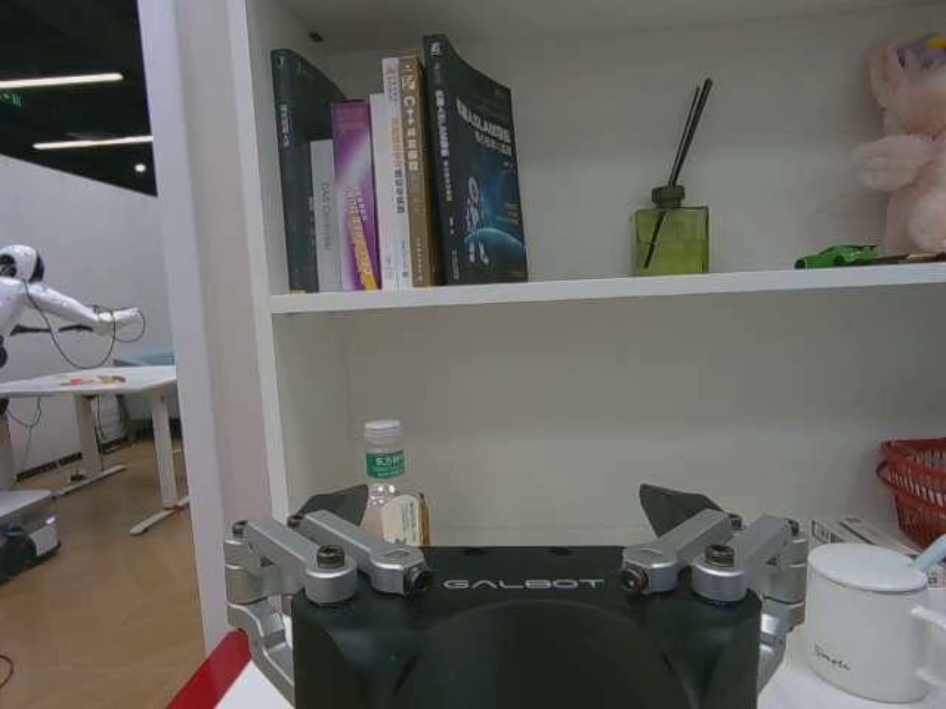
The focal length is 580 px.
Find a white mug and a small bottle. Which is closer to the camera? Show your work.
White mug: at (872, 621), depth ~ 45.4 cm
Small bottle: at (671, 232), depth ~ 74.5 cm
Depths: 45.4 < 74.5
Closer to the camera: white mug
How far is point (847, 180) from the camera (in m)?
0.751
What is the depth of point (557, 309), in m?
0.803
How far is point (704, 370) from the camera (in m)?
0.796
